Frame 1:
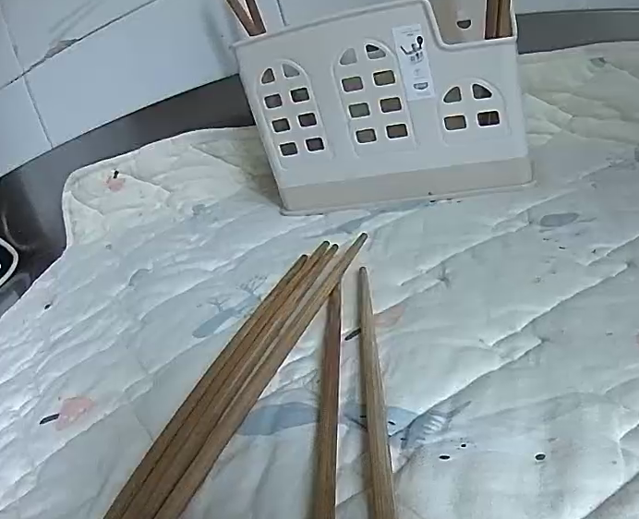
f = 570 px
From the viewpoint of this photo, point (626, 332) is 20.7 centimeters away.
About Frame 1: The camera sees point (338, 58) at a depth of 37.0 centimeters.
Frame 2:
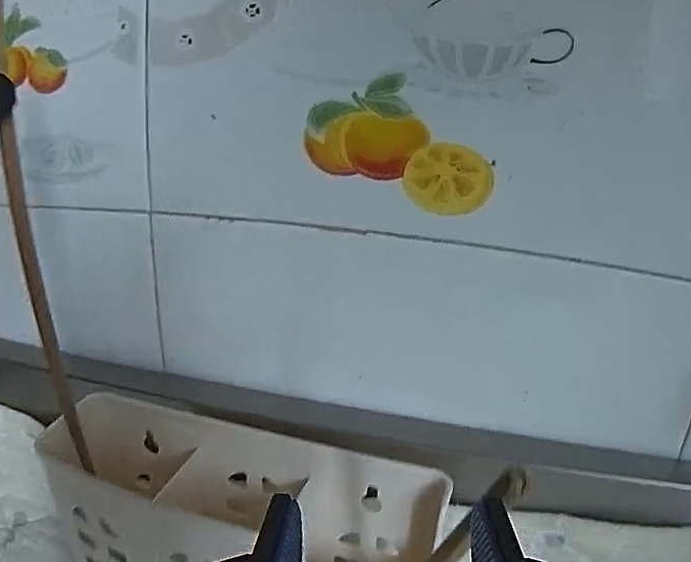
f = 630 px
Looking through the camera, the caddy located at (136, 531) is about 25.7 centimeters away.
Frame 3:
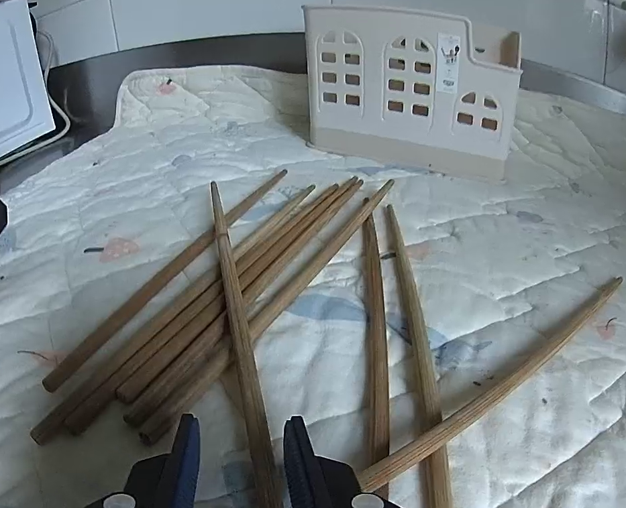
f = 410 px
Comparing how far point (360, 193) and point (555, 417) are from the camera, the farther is point (360, 193).
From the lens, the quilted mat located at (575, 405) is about 14.3 centimeters away.
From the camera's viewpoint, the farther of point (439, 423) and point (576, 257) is point (576, 257).
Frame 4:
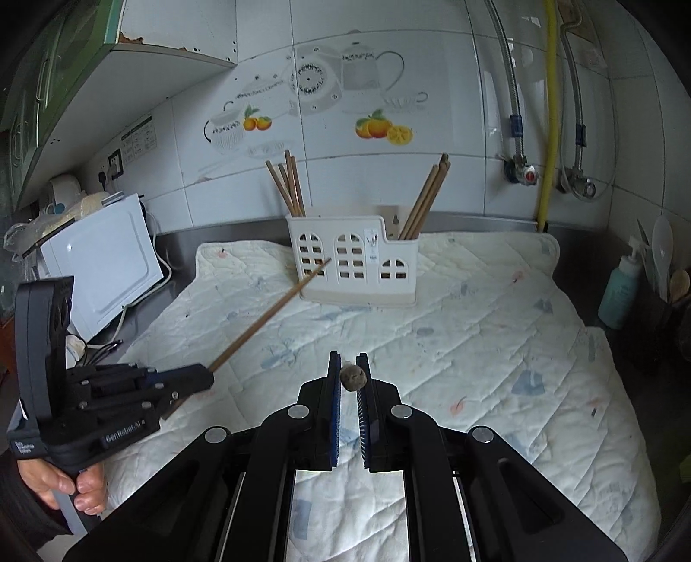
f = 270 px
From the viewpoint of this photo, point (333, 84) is 36.4 centimeters away.
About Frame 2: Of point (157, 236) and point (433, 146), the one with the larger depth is point (157, 236).
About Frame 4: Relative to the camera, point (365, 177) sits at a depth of 45.0 centimeters.
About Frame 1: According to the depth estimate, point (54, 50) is 58.1 centimeters from the camera.
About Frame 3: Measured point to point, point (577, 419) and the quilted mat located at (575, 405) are 0.8 centimeters apart.
